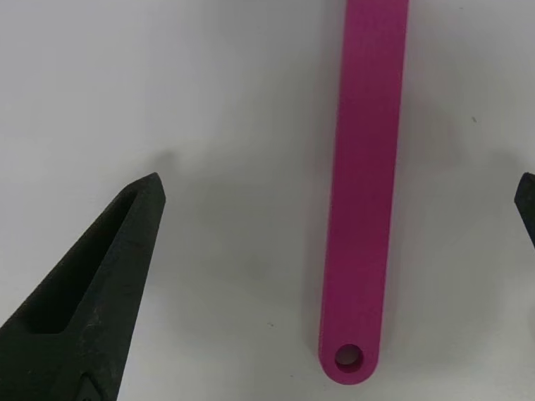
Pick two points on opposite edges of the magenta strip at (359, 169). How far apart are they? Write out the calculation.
Real span ≈ 1.8 cm
Edge pixels: (333, 167), (394, 172)
Apparent span = sqrt((394 - 333)^2 + (172 - 167)^2) = 61 px
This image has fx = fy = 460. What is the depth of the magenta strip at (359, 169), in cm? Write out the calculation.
Depth = focal length * real span / apparent span = 460 * 1.8 / 61 = 13.6 cm
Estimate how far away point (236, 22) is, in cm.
14.1
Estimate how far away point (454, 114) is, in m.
0.142
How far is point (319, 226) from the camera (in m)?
0.143
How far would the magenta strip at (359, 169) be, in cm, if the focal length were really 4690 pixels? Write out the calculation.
Depth = focal length * real span / apparent span = 4690 * 1.8 / 61 = 138.4 cm
